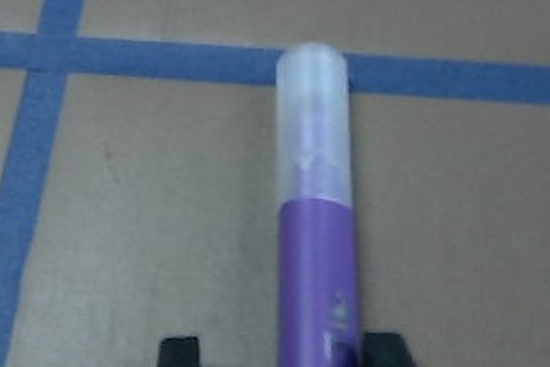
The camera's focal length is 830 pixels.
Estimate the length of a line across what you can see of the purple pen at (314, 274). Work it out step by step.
Physical span ~ 1.4 cm
Opposite edges: (280, 274), (355, 274)
Span in the image = 355 - 280 = 75 px
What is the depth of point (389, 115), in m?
0.183
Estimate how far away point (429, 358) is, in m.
0.158
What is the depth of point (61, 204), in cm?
17.8
